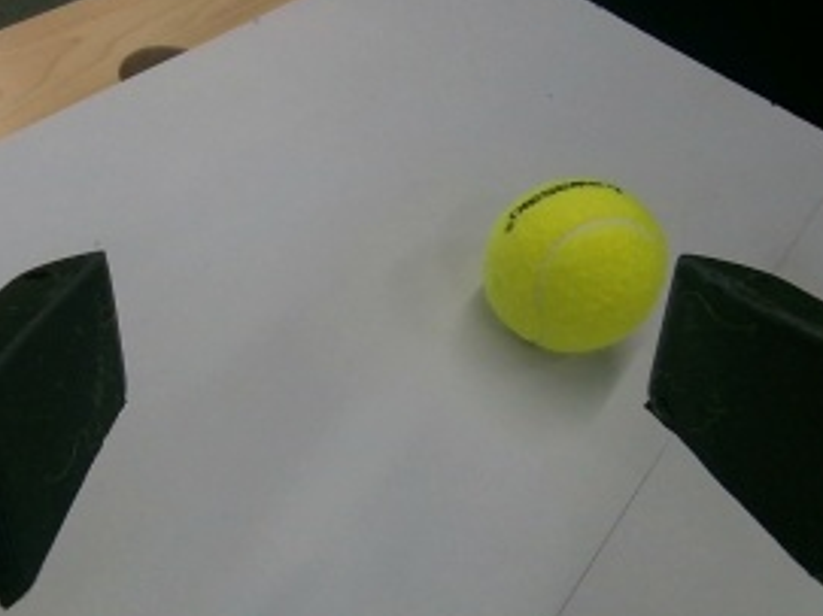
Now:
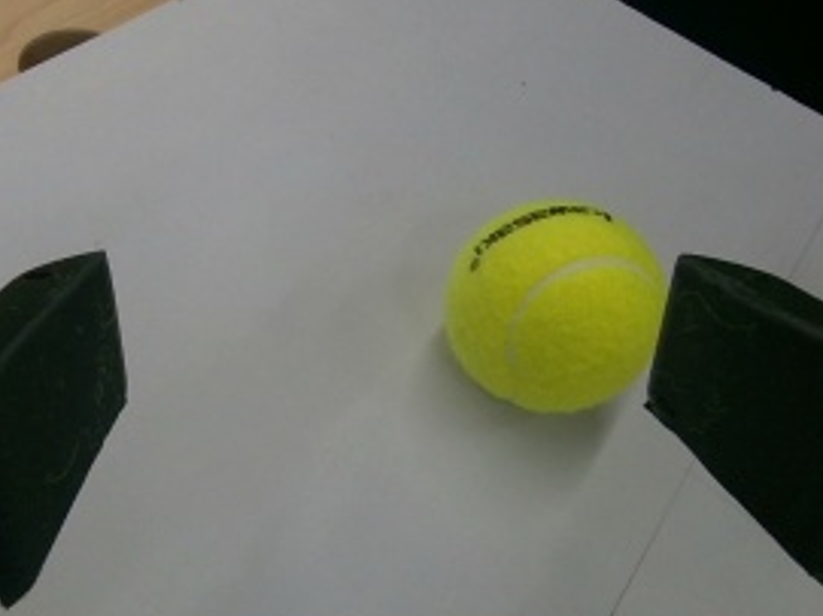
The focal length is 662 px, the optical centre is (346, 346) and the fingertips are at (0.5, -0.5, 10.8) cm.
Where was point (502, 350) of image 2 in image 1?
[531, 294]
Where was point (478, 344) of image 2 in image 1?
[511, 291]
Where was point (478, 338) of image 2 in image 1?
[511, 285]
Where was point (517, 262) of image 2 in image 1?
[544, 222]
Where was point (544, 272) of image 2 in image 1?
[566, 230]
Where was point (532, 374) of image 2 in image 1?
[556, 313]
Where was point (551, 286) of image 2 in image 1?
[571, 240]
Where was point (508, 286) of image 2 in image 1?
[537, 241]
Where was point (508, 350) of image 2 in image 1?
[536, 293]
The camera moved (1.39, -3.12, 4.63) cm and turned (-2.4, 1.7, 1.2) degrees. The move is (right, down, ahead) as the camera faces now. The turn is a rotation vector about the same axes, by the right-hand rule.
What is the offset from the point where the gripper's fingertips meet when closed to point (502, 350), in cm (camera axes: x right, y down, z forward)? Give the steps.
In image 1: (531, 294)
Lens distortion: small
With the camera's turn undone = (531, 294) rotated by (2.4, -1.7, -1.2) degrees = (509, 263)
Parallax in y = 263 - 350 = -87 px
Pixels from centre = 263 - 346 = -83 px
Depth = (focal length · move down - pixels from centre · move ahead) / parallax = (662 · (-3.12) - (-83) · 4.63) / (-87) = (-2065.44 - (-384.29)) / (-87) = -1681.15 / (-87) = 19.3 cm
Right of the camera = (x - centre x) · depth / focal length = (502 - 346) · 19.3 / 662 = 4.5 cm
Down from the camera = (y - centre y) · depth / focal length = (350 - 346) · 19.3 / 662 = 0.1 cm
Offset = (right, down, depth) - fingertips = (4.5, 0.1, 19.3) - (0.5, -0.5, 10.8) = (4.0, 0.6, 8.5) cm
Would the fingertips close on that exact spot? no
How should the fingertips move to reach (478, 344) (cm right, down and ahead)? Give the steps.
In image 1: (511, 291)
Lens distortion: small
With the camera's turn undone = (511, 291) rotated by (2.4, -1.7, -1.2) degrees = (489, 260)
Parallax in y = 260 - 344 = -84 px
Pixels from centre = 260 - 346 = -86 px
Depth = (focal length · move down - pixels from centre · move ahead) / parallax = (662 · (-3.12) - (-86) · 4.63) / (-84) = (-2065.44 - (-398.18)) / (-84) = -1667.26 / (-84) = 19.8 cm
Right of the camera = (x - centre x) · depth / focal length = (478 - 346) · 19.8 / 662 = 3.9 cm
Down from the camera = (y - centre y) · depth / focal length = (344 - 346) · 19.8 / 662 = -0.1 cm
Offset = (right, down, depth) - fingertips = (3.9, -0.1, 19.8) - (0.5, -0.5, 10.8) = (3.4, 0.4, 9.0) cm
Would the fingertips close on that exact spot? no
